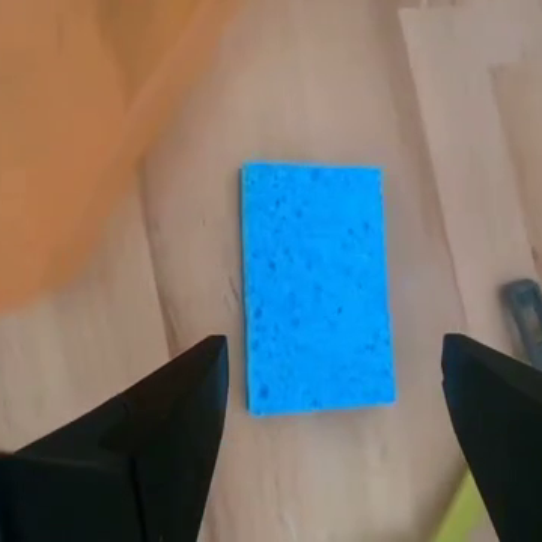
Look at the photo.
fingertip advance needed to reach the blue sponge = 9.5 cm.
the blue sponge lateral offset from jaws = 0.2 cm left.
